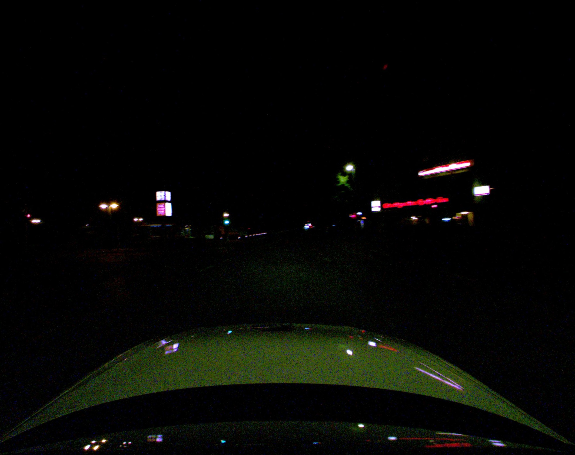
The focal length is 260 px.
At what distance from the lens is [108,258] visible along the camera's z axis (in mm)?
15272

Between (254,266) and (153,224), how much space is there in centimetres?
4097

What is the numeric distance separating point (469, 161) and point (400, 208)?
313 inches

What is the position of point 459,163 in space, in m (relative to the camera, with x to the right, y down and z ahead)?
(16.53, -6.05, 26.49)

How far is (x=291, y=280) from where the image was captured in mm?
7601

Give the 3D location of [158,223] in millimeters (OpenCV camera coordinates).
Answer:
(-22970, -689, 45061)

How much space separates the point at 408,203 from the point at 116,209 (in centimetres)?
3032

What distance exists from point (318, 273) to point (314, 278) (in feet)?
2.98

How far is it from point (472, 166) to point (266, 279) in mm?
26285

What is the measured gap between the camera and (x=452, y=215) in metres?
29.5

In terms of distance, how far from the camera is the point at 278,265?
433 inches

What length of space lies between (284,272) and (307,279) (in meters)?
1.51

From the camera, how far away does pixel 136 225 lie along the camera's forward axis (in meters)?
43.8

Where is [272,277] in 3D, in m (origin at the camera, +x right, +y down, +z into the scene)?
(-0.48, 1.52, 8.14)

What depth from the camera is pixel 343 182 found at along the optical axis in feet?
103

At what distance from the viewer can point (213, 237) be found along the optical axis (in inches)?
1629

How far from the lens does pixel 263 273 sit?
8.81 m

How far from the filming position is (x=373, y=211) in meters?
40.5
